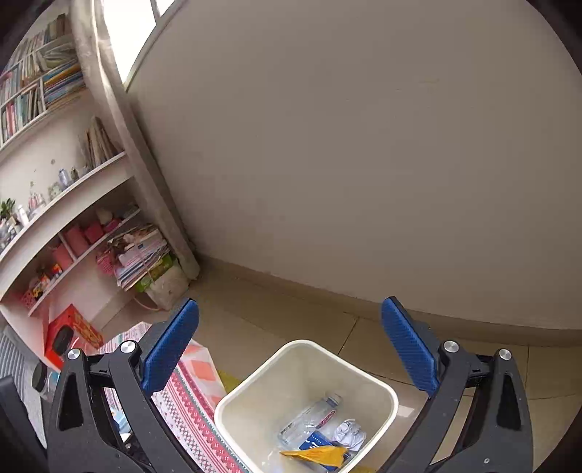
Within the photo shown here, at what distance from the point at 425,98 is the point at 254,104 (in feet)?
1.14

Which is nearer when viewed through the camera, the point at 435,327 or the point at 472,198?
the point at 472,198

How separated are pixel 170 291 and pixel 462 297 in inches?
44.17

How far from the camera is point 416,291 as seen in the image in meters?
0.46

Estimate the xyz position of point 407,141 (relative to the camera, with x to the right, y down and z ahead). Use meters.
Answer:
(0.187, -0.155, 0.302)

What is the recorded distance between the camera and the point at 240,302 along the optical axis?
33.78 inches

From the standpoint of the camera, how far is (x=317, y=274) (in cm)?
63.9

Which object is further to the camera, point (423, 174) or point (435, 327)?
point (435, 327)

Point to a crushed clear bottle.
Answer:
(309, 418)

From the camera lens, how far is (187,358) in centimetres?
42.3

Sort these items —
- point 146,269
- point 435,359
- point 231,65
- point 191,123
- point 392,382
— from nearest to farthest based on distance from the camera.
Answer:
1. point 435,359
2. point 231,65
3. point 392,382
4. point 191,123
5. point 146,269

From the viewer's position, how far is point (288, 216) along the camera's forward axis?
57.3cm

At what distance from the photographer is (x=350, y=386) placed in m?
0.29

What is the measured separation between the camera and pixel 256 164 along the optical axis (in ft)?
1.75

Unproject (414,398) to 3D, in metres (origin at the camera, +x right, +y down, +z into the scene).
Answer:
(0.293, 0.381, 0.367)

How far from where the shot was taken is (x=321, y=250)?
57.0 centimetres

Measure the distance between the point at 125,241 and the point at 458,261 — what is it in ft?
3.91

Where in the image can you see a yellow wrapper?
[317,455]

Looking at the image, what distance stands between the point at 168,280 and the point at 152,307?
0.21 metres
